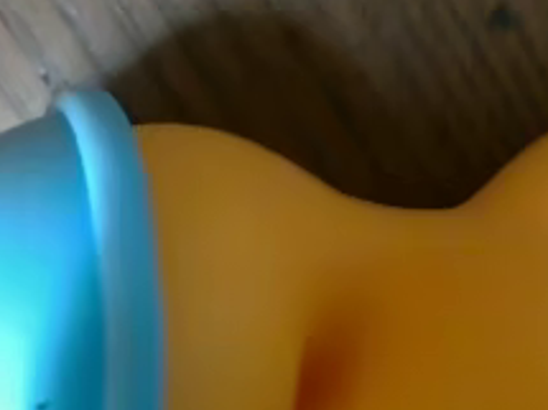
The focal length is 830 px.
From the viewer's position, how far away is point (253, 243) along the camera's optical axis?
84 mm

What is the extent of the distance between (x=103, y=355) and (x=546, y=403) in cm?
4.6

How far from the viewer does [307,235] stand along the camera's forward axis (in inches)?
3.60

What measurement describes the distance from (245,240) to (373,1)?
41mm

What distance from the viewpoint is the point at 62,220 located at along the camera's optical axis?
7.5 cm

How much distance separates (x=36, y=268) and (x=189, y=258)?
1.4 cm

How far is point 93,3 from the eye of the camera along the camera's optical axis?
110 millimetres

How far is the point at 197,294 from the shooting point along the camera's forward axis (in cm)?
7.7

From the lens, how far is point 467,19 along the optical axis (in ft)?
0.352

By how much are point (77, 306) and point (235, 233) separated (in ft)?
0.062

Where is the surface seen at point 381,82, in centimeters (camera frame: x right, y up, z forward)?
(1.4, 1.5, 11.0)

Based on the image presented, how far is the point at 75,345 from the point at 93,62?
0.169ft

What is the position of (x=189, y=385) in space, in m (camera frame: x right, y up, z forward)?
(-0.008, -0.017, 0.075)

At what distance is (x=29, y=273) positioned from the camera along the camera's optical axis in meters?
0.074

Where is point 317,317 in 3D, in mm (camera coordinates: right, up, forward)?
(5, -12, 87)

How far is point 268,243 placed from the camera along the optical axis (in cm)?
8.6

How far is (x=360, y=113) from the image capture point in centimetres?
11.1

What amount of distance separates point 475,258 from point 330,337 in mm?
19
